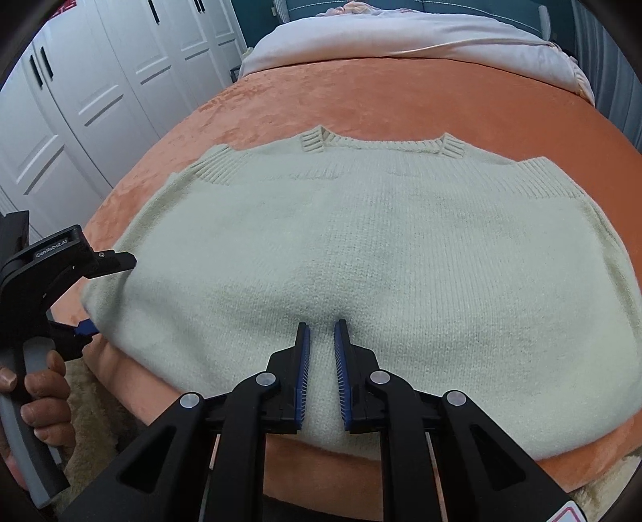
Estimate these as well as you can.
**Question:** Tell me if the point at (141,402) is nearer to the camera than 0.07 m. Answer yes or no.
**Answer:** No

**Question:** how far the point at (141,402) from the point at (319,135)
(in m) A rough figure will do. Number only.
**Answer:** 0.31

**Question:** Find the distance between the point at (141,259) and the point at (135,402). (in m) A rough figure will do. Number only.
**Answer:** 0.12

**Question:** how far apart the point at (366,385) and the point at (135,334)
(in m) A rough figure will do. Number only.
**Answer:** 0.17

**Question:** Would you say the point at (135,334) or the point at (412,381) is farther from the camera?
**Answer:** point at (135,334)

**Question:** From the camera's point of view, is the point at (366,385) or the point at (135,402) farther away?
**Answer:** point at (135,402)

